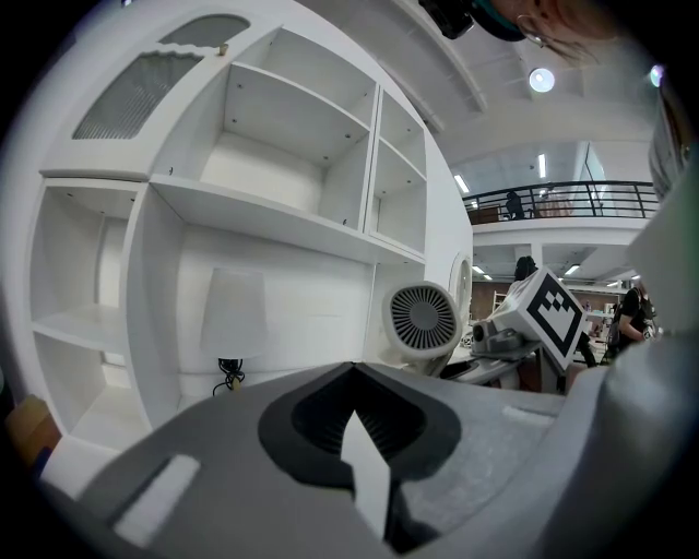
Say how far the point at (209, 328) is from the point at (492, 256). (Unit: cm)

Approx. 486.1 centimetres

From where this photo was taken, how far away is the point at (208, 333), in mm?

Approx. 252 millimetres

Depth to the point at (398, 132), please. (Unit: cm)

Approx. 58.5 centimetres

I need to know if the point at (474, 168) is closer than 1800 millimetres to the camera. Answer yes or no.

No

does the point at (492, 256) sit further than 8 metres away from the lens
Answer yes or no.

No

